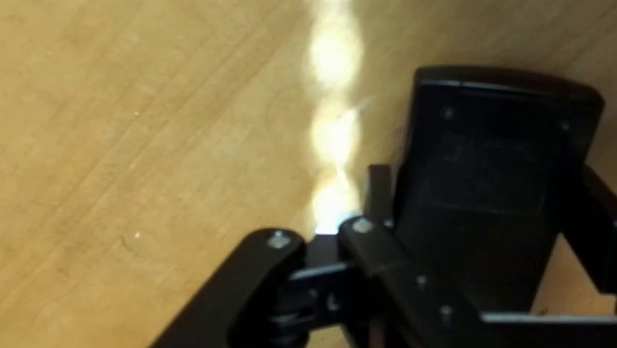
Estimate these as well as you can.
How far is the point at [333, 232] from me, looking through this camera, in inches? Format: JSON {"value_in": 7.4}
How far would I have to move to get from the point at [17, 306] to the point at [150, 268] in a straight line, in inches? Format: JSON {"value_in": 2.3}
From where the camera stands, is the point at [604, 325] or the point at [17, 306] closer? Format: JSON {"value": "point at [604, 325]"}
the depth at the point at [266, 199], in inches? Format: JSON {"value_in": 7.3}
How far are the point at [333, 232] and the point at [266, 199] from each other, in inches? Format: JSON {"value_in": 1.0}
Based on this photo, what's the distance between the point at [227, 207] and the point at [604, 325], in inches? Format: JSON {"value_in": 5.0}
